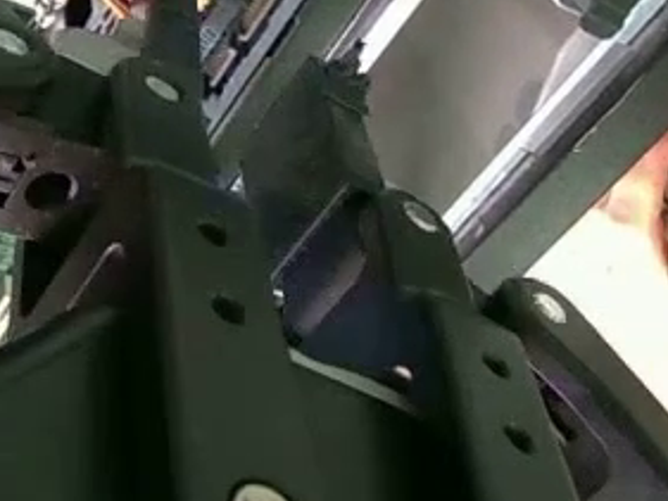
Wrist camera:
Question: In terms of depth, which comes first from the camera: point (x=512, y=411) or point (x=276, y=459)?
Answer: Of point (x=512, y=411) and point (x=276, y=459), the lower depth value goes to point (x=276, y=459).

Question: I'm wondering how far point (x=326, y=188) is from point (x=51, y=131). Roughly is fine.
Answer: In the real scene, point (x=51, y=131) and point (x=326, y=188) are separated by 4 cm, point to point.

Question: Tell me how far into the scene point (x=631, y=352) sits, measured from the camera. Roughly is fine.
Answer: Point (x=631, y=352) lies at roughly 54 cm from the camera.

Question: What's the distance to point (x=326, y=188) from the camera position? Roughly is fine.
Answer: Relative to the camera, point (x=326, y=188) sits at a depth of 13 cm.

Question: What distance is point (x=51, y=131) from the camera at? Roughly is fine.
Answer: Looking through the camera, point (x=51, y=131) is about 11 cm away.

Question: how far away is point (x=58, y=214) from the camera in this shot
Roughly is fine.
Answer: In camera coordinates, point (x=58, y=214) has a depth of 11 cm.

